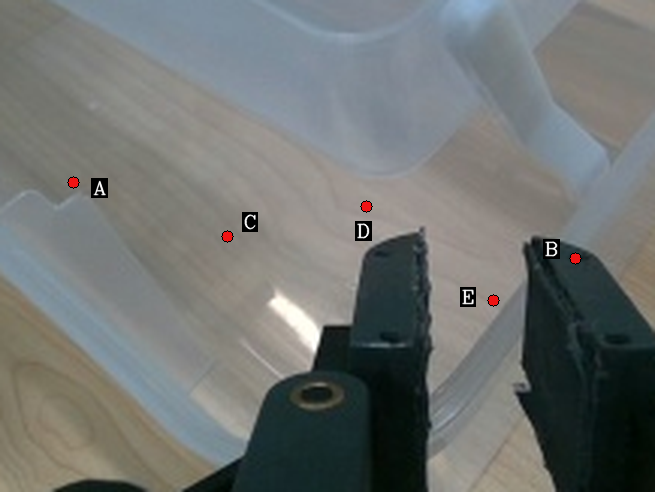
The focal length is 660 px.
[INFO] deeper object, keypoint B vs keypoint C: Keypoint C.
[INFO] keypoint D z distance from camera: 26cm.
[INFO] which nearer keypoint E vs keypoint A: Keypoint E.
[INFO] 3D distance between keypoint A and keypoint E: 18cm.
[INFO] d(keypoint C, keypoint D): 5cm.
